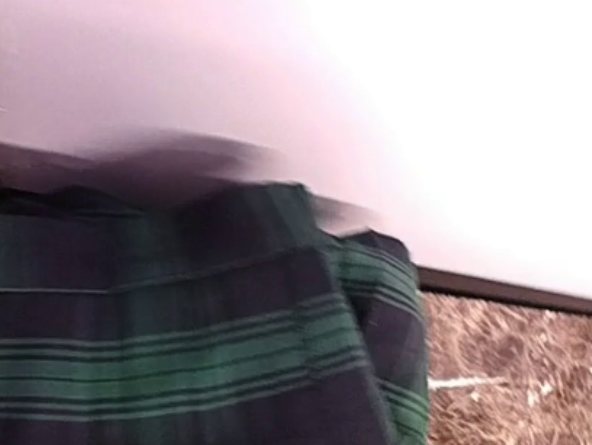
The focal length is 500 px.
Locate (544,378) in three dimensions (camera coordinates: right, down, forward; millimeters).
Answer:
(263, 159, 461)

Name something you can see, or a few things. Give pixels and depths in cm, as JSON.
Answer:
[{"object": "wall", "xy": [493, 63], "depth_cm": 25.7}, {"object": "plaid garment", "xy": [159, 368], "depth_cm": 21.8}]

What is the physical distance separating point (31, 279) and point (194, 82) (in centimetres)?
13.9

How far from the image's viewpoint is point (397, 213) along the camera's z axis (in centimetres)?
39.0

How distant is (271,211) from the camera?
0.849 ft

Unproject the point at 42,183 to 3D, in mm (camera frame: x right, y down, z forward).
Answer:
(-193, -31, 347)

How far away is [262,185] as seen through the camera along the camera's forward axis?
0.268 metres

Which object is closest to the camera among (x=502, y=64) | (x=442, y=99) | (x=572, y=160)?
(x=502, y=64)

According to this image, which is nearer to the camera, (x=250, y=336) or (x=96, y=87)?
(x=250, y=336)

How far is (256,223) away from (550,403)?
0.392 meters

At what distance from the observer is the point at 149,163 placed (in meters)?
0.331

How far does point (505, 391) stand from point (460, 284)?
0.115 m

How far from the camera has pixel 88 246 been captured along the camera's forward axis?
0.787ft

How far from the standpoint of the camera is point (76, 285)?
0.228 metres

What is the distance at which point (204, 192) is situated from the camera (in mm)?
359

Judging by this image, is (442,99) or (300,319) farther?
(442,99)

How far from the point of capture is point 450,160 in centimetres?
33.3

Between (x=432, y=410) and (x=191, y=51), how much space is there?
1.101ft
